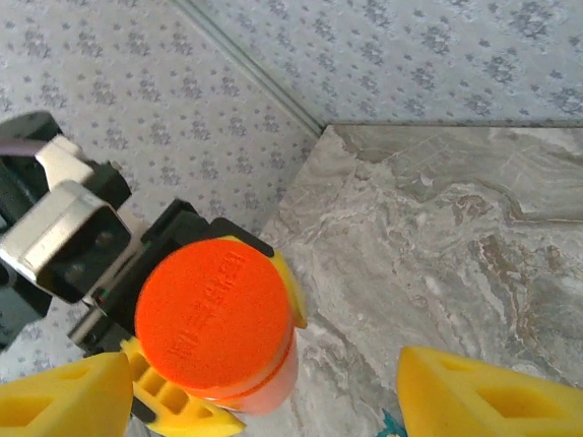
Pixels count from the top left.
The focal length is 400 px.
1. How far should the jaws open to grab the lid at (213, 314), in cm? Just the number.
4.6
